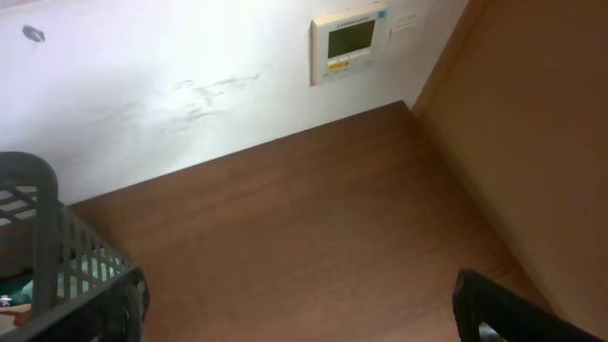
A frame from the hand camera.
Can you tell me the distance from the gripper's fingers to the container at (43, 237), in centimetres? My estimate: 30.1 centimetres.
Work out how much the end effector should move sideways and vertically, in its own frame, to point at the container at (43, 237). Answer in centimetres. Shift 23.7 centimetres left and 10.1 centimetres down.
